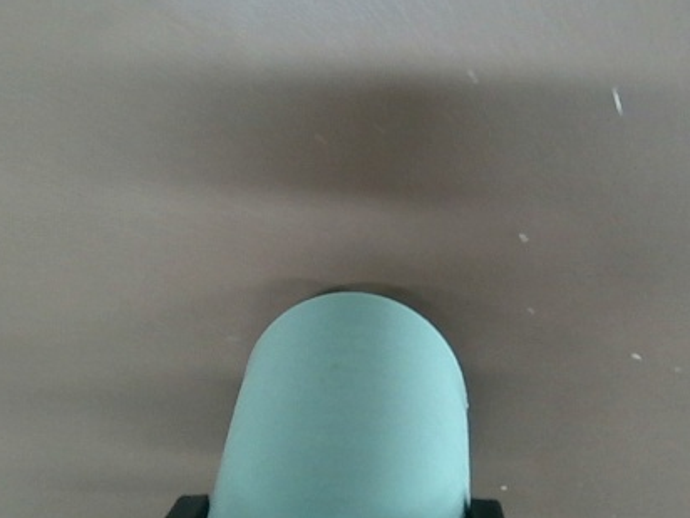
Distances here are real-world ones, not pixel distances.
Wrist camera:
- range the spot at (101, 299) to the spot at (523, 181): 0.13 metres
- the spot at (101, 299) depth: 0.20 metres
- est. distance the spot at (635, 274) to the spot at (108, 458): 0.18 metres
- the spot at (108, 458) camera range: 0.22 metres
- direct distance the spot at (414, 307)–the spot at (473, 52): 0.07 metres
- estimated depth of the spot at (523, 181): 0.18 metres
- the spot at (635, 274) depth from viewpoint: 0.19 metres
